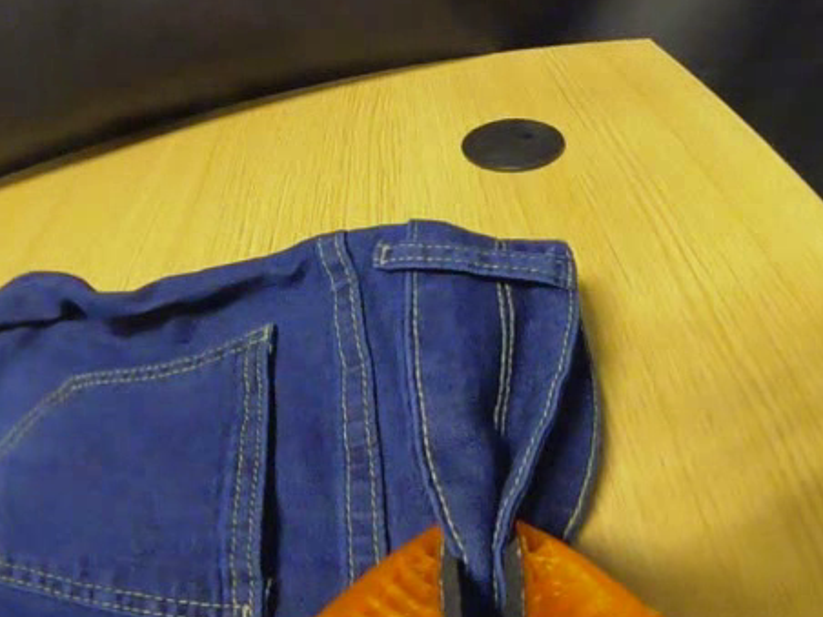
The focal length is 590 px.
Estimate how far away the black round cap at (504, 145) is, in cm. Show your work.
Actual size ≈ 5.9 cm
Edges: (461, 145), (565, 145)
Size in pixels = 565 - 461 = 104 px
Distance from the camera = focal length · actual size / size in pixels = 590 · 5.9 / 104 = 33.5 cm
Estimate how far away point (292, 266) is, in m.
0.218
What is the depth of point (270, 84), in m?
0.385
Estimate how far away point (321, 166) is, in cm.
33.1
